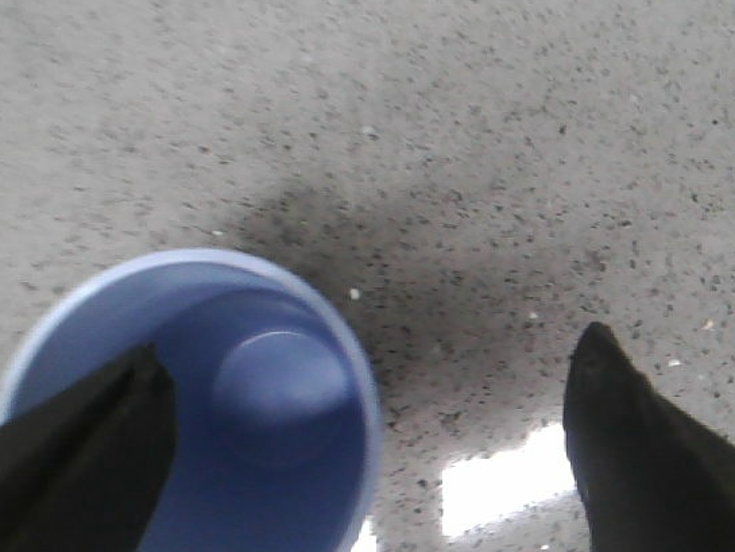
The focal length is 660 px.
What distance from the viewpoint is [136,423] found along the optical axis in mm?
93

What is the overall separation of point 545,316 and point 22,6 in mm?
235

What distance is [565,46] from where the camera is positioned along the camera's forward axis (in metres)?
0.247

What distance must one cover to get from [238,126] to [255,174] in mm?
20

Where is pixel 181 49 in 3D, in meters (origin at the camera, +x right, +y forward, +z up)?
(-0.072, 0.257, 0.088)

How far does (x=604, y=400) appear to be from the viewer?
0.101m

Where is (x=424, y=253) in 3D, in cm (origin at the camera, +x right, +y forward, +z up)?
(2.1, 24.2, 0.8)

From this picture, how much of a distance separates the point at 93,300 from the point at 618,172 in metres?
0.185

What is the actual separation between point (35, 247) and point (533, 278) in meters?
0.184

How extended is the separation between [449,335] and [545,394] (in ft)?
0.129

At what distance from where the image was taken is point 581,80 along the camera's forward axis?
24.6cm

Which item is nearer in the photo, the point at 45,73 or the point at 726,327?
the point at 726,327

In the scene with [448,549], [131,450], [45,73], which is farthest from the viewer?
[45,73]

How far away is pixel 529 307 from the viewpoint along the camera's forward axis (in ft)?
0.779

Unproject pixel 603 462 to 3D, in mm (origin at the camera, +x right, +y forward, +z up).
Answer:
(35, 100, -28)

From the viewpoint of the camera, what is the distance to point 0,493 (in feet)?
0.226

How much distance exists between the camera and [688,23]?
245 millimetres

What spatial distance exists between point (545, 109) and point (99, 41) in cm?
17.4

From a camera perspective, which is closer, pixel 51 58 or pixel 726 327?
pixel 726 327

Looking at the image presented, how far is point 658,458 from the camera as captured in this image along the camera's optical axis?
0.086 metres

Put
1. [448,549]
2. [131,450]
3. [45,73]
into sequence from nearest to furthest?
[131,450] → [448,549] → [45,73]

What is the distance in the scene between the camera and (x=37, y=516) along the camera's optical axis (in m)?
0.073
